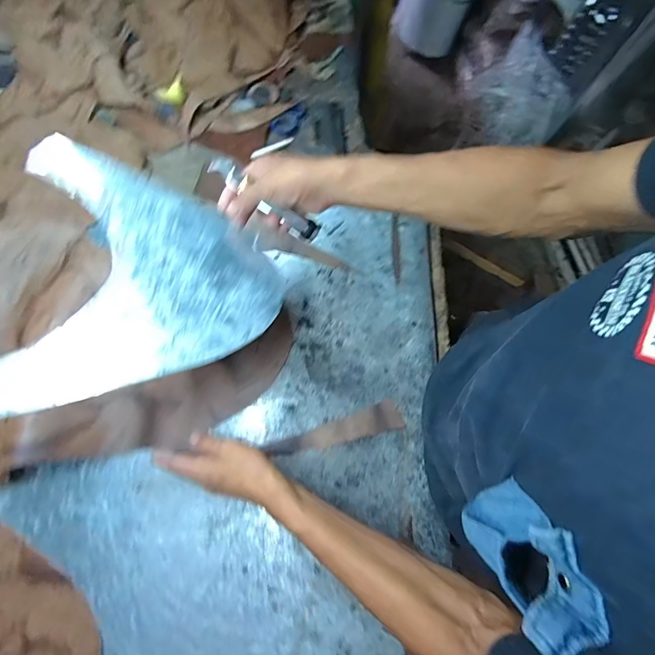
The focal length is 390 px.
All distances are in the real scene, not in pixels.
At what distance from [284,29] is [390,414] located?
78.5 cm

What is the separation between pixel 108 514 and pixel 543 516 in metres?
0.505

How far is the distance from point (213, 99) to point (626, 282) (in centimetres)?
73.9

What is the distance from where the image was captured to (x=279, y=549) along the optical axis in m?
0.474

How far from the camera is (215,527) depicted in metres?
0.488

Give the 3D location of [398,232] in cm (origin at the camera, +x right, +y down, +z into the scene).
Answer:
(10.8, -14.5, 58.7)

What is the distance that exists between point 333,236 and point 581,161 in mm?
343

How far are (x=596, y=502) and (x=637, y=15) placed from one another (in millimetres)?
1784

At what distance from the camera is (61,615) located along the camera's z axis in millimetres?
464

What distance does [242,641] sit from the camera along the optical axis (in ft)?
1.455

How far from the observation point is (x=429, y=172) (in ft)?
1.282

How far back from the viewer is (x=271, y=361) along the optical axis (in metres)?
0.550

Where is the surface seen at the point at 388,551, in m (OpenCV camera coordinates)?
(0.058, 0.215, 0.367)

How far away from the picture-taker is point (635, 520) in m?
0.188

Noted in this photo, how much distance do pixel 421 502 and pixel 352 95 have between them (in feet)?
2.371

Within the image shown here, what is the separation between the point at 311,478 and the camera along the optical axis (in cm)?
49.7

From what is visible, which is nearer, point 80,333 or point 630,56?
point 80,333

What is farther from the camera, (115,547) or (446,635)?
(115,547)

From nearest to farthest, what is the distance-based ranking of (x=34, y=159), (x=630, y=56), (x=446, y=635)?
(x=446, y=635)
(x=34, y=159)
(x=630, y=56)

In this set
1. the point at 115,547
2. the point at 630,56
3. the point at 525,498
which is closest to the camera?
the point at 525,498

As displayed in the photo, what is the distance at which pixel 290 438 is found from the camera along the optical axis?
0.515 metres

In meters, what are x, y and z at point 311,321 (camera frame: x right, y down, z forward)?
(-0.023, -0.009, 0.564)

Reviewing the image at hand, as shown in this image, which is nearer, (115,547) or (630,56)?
(115,547)
